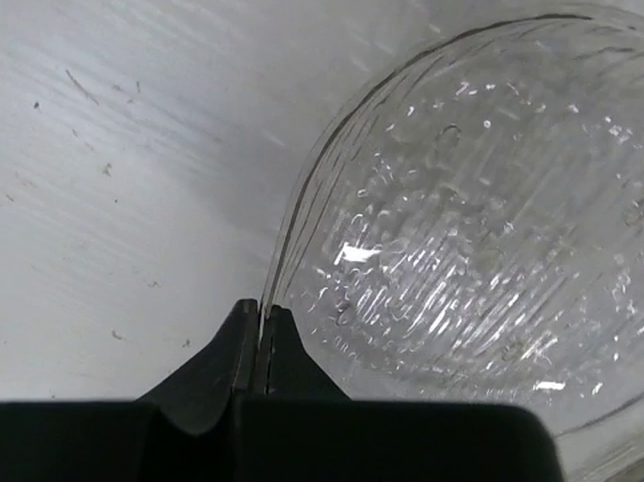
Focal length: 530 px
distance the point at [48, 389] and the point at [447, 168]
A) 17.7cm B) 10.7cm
A
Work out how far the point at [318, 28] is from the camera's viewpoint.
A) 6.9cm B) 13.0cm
B
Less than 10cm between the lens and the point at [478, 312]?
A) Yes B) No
B
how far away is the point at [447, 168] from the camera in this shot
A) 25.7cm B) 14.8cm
B
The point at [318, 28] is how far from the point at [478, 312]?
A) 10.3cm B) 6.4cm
A
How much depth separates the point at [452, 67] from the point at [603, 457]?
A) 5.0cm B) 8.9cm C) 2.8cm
B
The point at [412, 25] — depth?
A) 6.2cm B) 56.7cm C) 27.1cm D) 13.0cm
D
